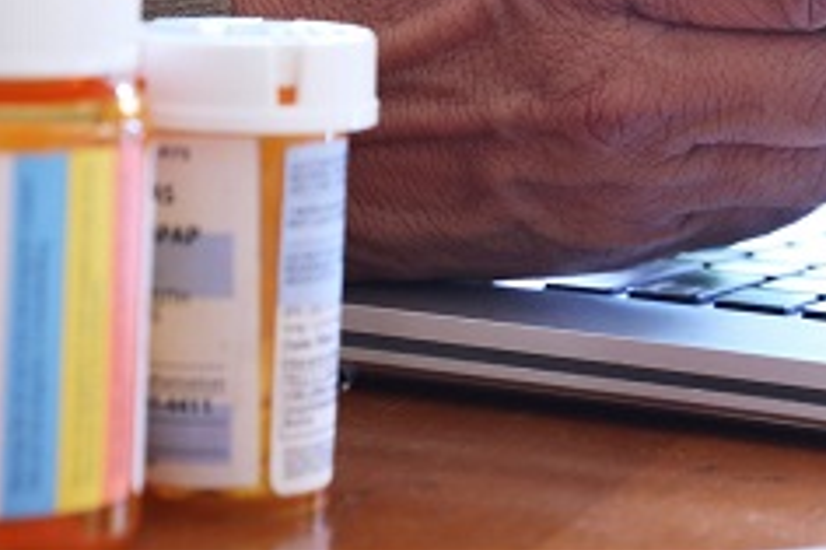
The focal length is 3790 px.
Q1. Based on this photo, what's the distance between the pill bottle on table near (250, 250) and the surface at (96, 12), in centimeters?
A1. About 4.9 centimeters

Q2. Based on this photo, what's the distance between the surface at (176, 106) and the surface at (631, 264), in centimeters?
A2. About 18.0 centimeters

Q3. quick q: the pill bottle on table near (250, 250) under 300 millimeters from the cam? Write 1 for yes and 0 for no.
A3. 0

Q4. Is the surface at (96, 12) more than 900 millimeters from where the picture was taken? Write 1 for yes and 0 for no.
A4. 0

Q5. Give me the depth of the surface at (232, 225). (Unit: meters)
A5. About 0.560 meters

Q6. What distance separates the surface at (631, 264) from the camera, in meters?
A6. About 0.723 meters

